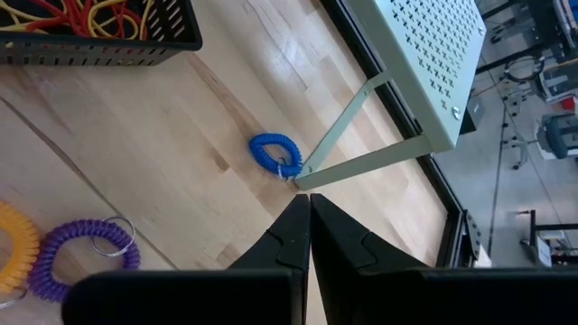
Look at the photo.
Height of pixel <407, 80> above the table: 0.146 metres
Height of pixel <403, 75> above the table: 0.145 metres
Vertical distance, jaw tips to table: 0.140 metres
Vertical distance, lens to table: 0.218 metres
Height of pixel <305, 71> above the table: 0.000 metres
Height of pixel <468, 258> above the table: 0.018 metres
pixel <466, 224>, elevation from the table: 0.022 metres
